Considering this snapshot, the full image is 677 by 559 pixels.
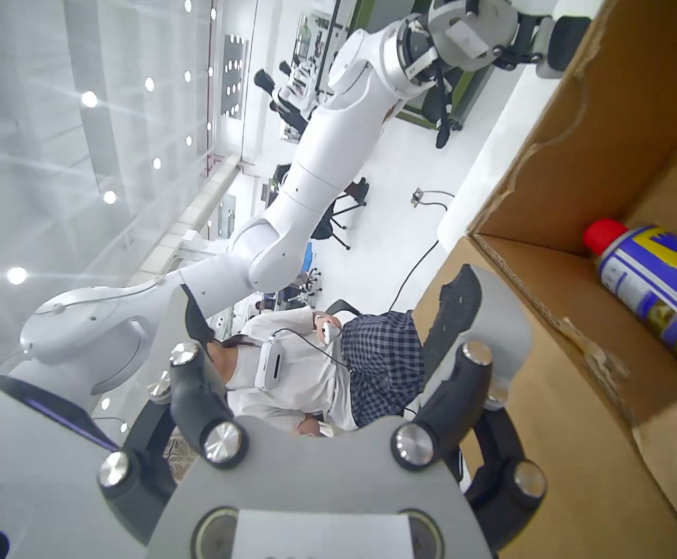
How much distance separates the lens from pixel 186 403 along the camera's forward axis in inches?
2.58

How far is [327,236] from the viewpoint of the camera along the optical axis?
9.750ft

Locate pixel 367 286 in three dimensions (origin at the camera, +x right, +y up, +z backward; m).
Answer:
(0.355, -0.172, -2.298)

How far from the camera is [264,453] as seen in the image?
56mm

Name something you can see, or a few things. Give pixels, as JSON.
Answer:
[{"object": "spray can", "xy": [635, 270]}]

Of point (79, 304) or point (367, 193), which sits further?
point (367, 193)

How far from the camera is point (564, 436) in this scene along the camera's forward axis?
12.5 centimetres

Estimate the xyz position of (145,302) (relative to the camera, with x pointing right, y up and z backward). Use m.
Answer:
(-0.255, -0.049, -0.348)

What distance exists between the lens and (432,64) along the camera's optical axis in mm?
235

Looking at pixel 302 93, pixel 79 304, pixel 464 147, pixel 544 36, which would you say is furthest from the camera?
pixel 302 93

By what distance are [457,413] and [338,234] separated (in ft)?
11.076

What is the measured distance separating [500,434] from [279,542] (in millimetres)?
65

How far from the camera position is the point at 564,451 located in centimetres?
12.3

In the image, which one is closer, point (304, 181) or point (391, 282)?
point (304, 181)

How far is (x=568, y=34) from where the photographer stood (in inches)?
7.30

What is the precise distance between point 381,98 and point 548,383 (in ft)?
1.045

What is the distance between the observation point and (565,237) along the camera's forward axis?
0.228 metres

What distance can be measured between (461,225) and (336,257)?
2904mm
